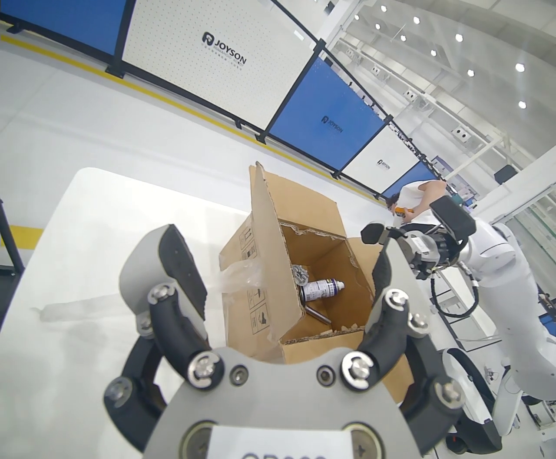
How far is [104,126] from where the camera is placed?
1.253 metres

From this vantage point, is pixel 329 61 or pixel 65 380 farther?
pixel 329 61

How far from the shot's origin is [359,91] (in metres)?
2.452

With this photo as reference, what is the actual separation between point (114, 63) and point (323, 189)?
7.929ft

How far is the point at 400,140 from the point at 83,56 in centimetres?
364.2

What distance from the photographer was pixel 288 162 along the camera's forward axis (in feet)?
8.581

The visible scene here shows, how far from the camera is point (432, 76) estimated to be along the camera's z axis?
251.64 inches

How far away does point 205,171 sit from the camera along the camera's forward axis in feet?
5.213

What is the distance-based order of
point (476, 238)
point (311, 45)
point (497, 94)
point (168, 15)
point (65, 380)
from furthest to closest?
point (497, 94) > point (311, 45) > point (168, 15) > point (476, 238) > point (65, 380)

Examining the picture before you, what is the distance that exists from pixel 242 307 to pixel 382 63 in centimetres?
865.7

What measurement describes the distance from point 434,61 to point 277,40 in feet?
24.700

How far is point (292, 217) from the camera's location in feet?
1.518

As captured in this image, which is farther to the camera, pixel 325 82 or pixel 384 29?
pixel 384 29

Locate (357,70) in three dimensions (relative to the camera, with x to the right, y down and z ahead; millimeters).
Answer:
(2323, -4962, 6225)

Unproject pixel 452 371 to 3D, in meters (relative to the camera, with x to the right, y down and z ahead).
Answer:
(1.197, 0.998, 1.358)

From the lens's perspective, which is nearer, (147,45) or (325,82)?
(147,45)

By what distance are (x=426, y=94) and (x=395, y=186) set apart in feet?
16.104

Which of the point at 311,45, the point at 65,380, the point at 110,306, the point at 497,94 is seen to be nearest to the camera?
the point at 65,380

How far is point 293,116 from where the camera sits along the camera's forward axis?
2.383 meters

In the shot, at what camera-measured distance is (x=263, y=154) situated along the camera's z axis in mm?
2370

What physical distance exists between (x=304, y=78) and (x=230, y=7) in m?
0.876

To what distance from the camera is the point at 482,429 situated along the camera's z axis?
1.144 metres

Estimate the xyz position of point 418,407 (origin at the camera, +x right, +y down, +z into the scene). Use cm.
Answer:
(4.5, 5.9, 6.4)
